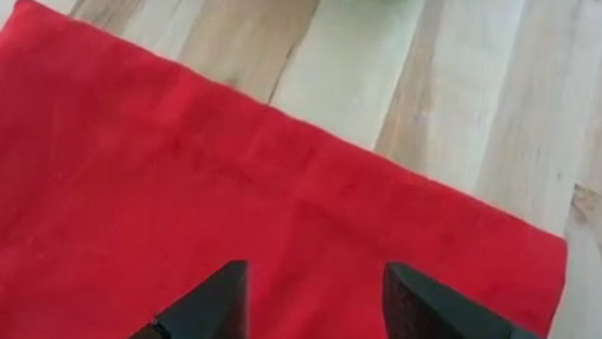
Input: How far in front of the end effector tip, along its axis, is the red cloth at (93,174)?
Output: Still 72 mm.
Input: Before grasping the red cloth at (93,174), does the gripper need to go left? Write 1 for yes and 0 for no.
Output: 1
